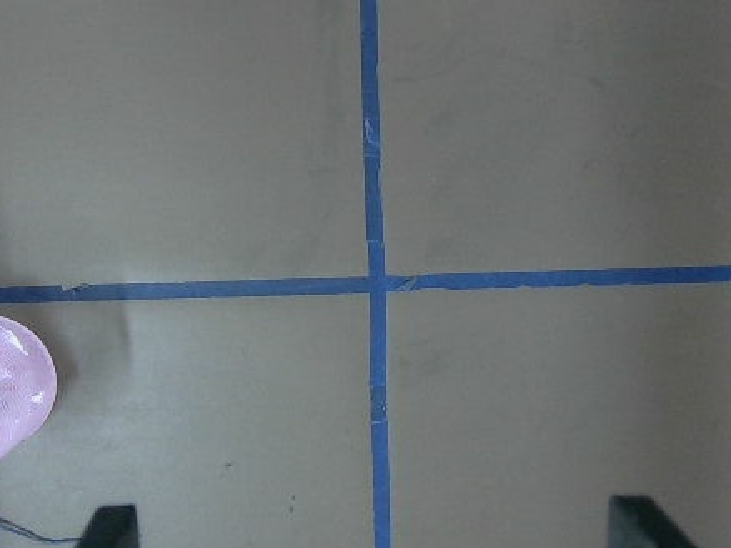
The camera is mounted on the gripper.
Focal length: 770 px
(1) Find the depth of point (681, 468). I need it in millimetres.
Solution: 490 mm.
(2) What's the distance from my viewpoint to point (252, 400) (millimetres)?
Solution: 474 mm.
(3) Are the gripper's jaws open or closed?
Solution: The jaws are open, set wide apart.
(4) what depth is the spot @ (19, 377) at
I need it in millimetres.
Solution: 423 mm.
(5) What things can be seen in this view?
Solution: blue tape, a rounded pink object, a dark cord, gripper tips, a greyish surface
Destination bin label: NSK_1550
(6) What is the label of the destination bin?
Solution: The destination bin is labelled NSK_1550.
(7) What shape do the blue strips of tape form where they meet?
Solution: a cross
